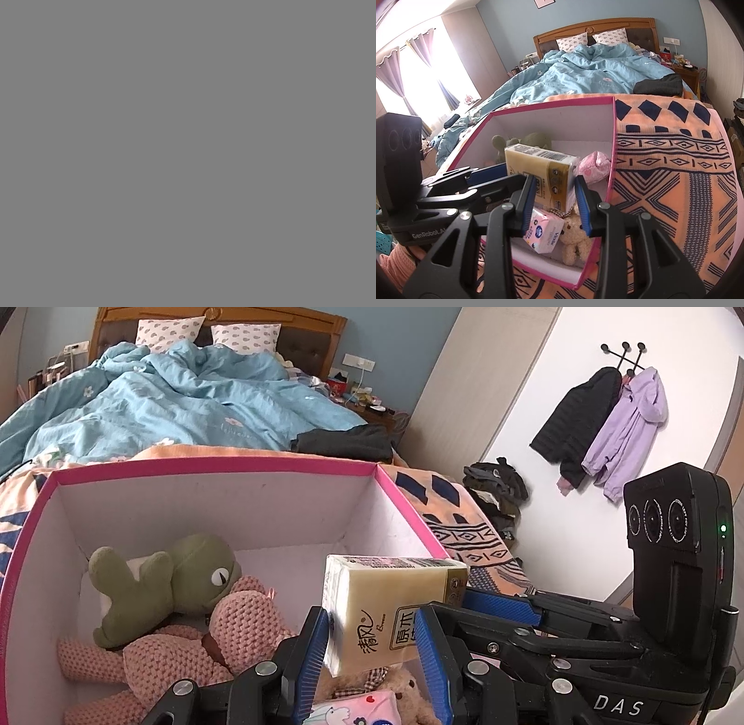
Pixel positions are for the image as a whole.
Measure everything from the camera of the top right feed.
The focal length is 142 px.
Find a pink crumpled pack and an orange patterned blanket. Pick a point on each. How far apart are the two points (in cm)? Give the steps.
Pink crumpled pack: pixel (594, 165), depth ≈ 18.2 cm
Orange patterned blanket: pixel (670, 174), depth ≈ 17.7 cm
Gap in the image plane ≈ 14.6 cm
Depth gap = 18.2 − 17.7 = 0.5 cm
Total distance = √(gap in the image plane² + depth gap²) = √(14.6² + 0.5²) = 14.6 cm
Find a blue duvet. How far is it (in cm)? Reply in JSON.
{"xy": [582, 73], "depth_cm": 88.1}
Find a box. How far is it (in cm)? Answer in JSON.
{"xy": [555, 105], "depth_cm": 24.7}
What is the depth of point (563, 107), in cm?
24.3
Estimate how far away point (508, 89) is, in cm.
111.6
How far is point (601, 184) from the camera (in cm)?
21.9
